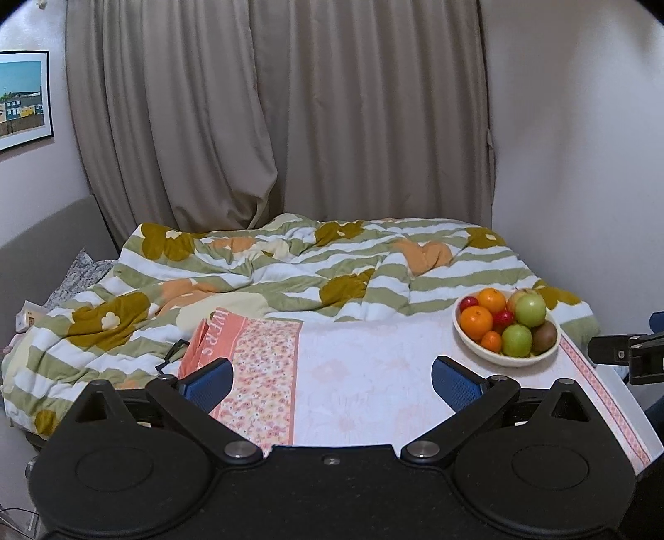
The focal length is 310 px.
Is the surface at (396,39) farther from the camera than the surface at (502,352), or is it the other way around?
Answer:
surface at (396,39)
Is the surface at (514,378) farther from the camera than the surface at (106,178), or is it the other way around?
Answer:
surface at (106,178)
Is the surface at (554,299) farther from the camera than the surface at (207,312), or is it the other way around?
Answer:
surface at (207,312)
The surface at (204,107) is how far from the camera? Measure in inches. A rough figure will do. Number only.
Answer:
46
How far is the surface at (207,312) located from the surface at (204,107)? Measure in inches. A rough figure will do. Number only.
Answer:
39
